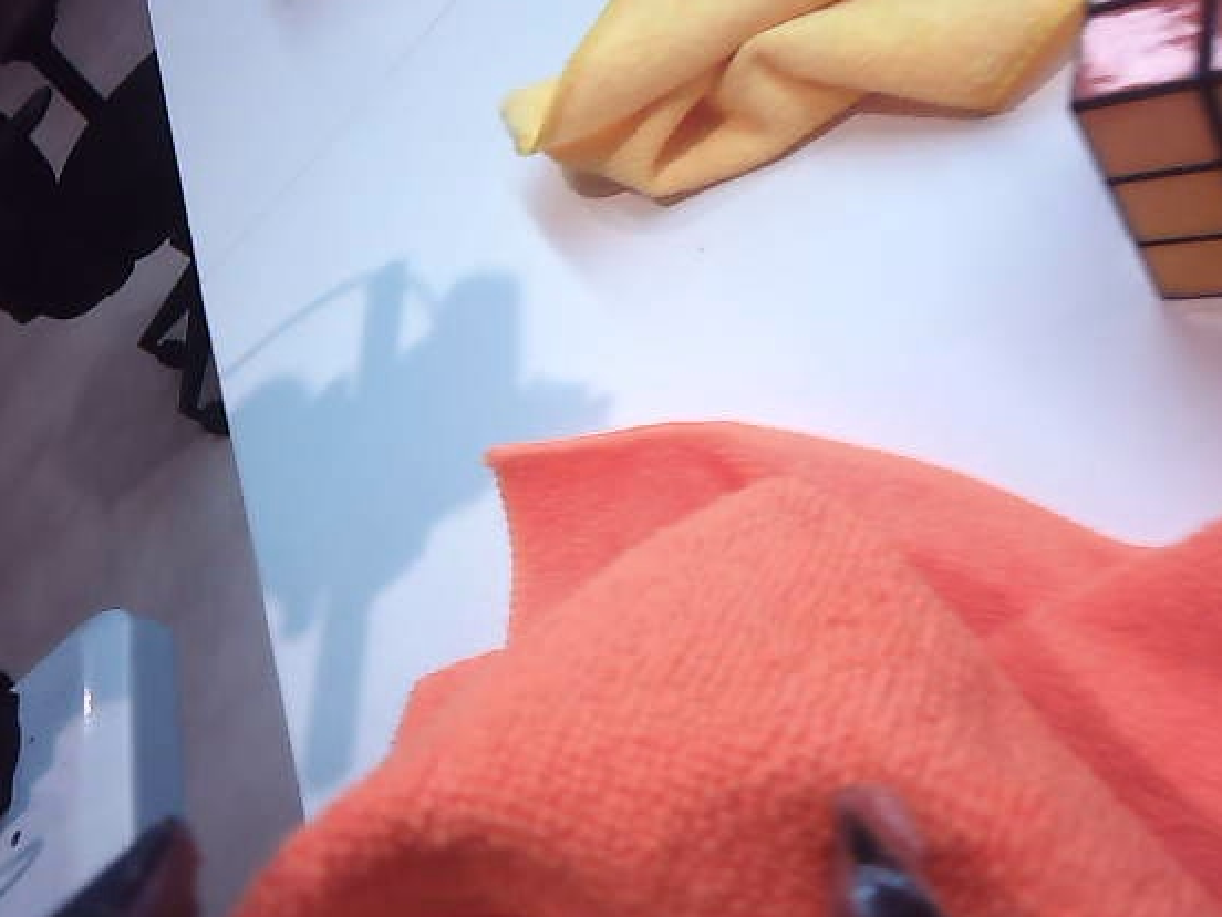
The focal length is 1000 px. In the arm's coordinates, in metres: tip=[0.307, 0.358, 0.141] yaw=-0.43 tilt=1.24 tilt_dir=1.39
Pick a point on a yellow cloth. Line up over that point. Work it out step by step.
Yellow cloth: at (753, 23)
Where the gripper would land: (617, 866)
Offset right in the picture: about 0.003 m
Offset up in the picture: about 0.214 m
Picture right, in the arm's axes = (cos(yaw), sin(yaw)) = (cos(-0.43), sin(-0.43)) = (0.909, -0.417)
Picture up, in the arm's axes = (-sin(yaw), cos(yaw)) = (0.417, 0.909)
Move = offset right * picture right + offset up * picture up = 0.003 * (0.909, -0.417) + 0.214 * (0.417, 0.909) = (0.092, 0.193) m
Goal = tip + move = (0.307, 0.358) + (0.092, 0.193) = (0.399, 0.551) m
Distance to move = sqrt(0.092^2 + 0.193^2) = 0.214 m
Lined up before the move (within 0.02 m)? 0.214 >= 0.02, so no
